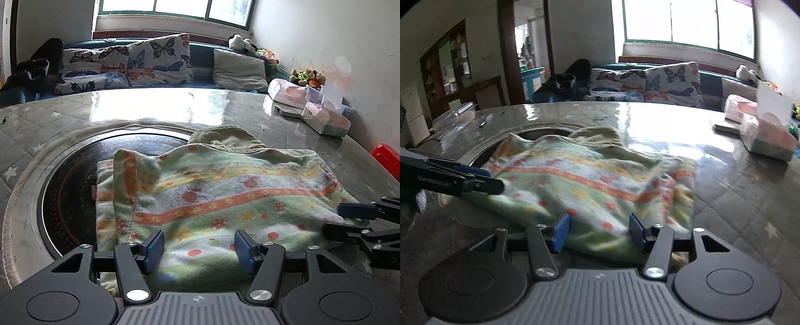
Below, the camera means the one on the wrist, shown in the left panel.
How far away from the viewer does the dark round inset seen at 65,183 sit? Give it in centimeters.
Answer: 20.0 centimeters.
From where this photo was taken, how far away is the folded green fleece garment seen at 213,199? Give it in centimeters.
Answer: 19.5 centimeters.
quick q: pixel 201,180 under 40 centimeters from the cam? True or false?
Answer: True.
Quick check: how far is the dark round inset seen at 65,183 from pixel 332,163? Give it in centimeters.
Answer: 42.7 centimeters.
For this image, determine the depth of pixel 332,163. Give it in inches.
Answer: 13.6 inches.
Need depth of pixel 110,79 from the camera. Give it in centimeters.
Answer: 142.3 centimeters.
